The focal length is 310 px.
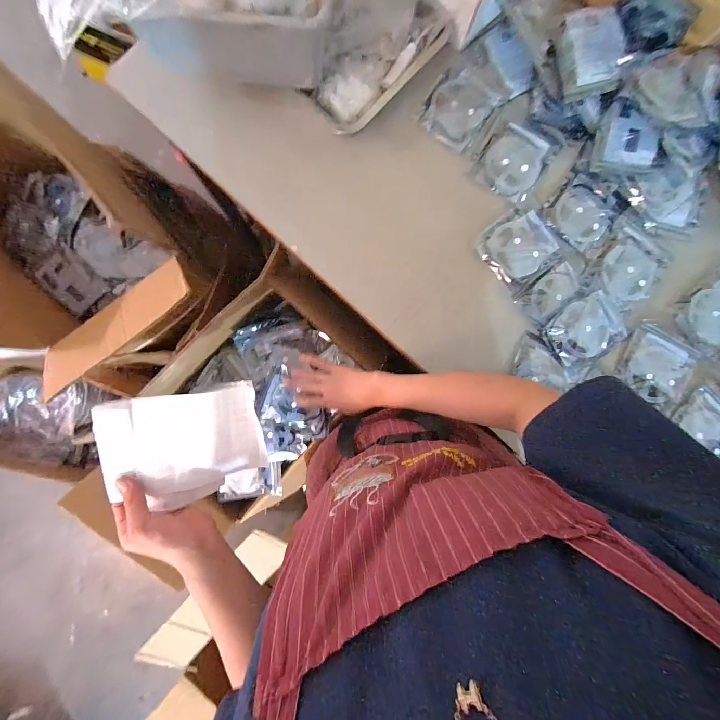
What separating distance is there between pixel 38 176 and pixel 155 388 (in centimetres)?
64.0

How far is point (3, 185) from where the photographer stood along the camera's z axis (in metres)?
0.71

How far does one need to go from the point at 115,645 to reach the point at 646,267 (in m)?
2.19

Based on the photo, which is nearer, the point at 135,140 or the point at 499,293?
the point at 499,293

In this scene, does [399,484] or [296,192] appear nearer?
[399,484]

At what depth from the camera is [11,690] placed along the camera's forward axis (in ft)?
4.30

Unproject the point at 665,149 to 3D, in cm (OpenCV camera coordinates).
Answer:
(53.5, -37.0, 54.9)

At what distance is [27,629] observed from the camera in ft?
4.50

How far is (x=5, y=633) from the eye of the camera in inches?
54.25

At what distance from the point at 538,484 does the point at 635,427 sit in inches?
4.17

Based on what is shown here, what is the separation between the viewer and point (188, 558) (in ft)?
1.17

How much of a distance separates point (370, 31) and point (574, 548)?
748 mm

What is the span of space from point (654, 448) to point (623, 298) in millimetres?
435

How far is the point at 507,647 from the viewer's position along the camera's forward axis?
16.2cm

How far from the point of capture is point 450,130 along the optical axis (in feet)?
1.85

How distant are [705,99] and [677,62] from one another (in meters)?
0.08

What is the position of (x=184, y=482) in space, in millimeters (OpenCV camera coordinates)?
(-227, 159, 406)

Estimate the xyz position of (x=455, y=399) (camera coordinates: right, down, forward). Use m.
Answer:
(0.144, 0.060, 0.469)

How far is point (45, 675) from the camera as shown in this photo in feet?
4.28

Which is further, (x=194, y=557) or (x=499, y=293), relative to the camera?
(x=499, y=293)

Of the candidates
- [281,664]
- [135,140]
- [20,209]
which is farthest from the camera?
[135,140]

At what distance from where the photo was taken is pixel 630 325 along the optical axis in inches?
22.66

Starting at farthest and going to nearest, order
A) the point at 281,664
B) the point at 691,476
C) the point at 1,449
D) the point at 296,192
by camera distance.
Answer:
the point at 1,449 > the point at 296,192 > the point at 691,476 > the point at 281,664
